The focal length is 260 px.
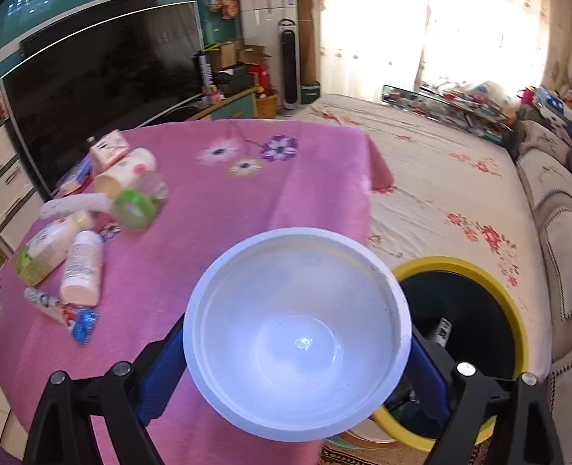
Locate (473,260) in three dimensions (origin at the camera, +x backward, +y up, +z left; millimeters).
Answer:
(-814, -100, -751)

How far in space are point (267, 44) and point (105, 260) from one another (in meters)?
2.417

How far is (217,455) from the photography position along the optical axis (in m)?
0.124

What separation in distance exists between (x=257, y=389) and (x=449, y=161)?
5.571ft

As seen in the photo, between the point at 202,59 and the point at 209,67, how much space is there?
0.099 meters

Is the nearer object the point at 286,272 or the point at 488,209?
the point at 286,272

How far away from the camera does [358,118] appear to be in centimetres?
174.3

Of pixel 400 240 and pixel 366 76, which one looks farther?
pixel 366 76

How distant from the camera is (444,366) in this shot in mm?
65

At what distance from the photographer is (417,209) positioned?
1.026 metres

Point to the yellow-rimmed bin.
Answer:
[515, 308]

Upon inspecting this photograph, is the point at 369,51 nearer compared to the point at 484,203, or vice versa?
the point at 484,203

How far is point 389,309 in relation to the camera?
0.315ft

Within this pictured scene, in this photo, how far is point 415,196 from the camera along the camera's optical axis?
1.085 metres

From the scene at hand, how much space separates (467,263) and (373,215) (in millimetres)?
759

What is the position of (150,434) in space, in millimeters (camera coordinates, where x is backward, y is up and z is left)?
(-131, -156, 110)

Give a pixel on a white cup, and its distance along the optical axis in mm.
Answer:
(298,335), 114 mm

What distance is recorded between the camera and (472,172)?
1244mm

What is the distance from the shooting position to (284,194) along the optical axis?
301 mm
